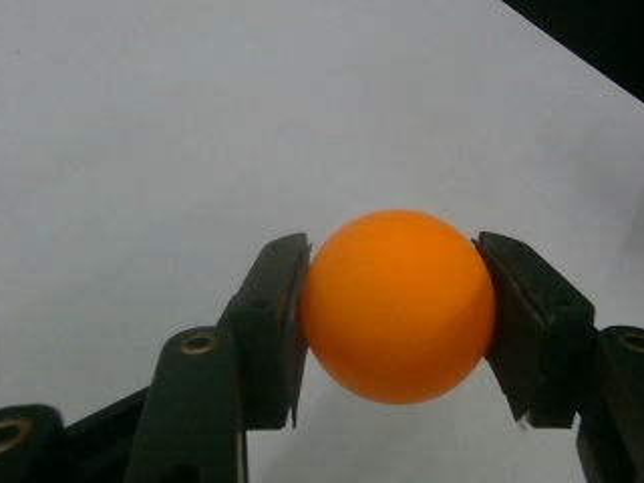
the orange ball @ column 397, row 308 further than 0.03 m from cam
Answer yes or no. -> Yes
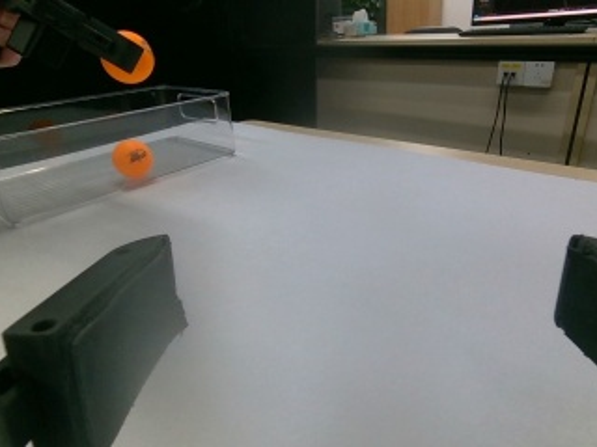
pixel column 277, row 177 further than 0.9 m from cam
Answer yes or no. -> No
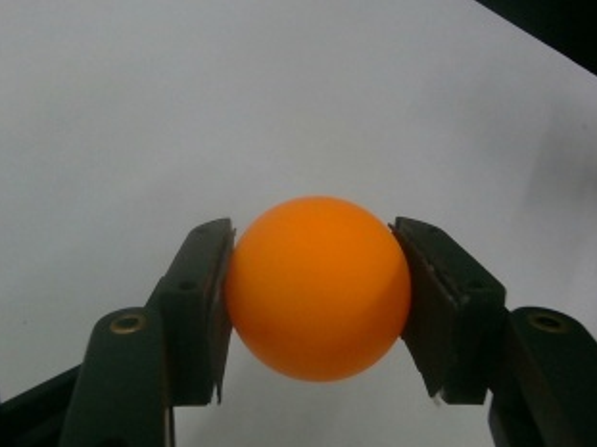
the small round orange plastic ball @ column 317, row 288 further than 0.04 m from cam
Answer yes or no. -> Yes
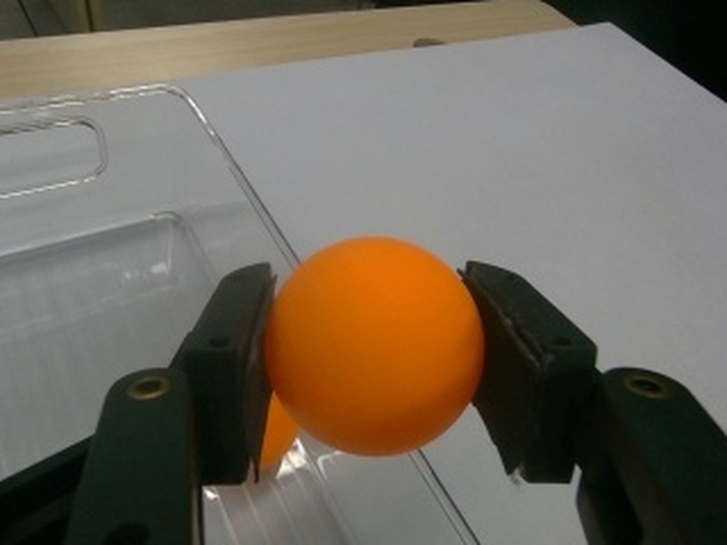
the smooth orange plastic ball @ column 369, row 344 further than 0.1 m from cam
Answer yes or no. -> No
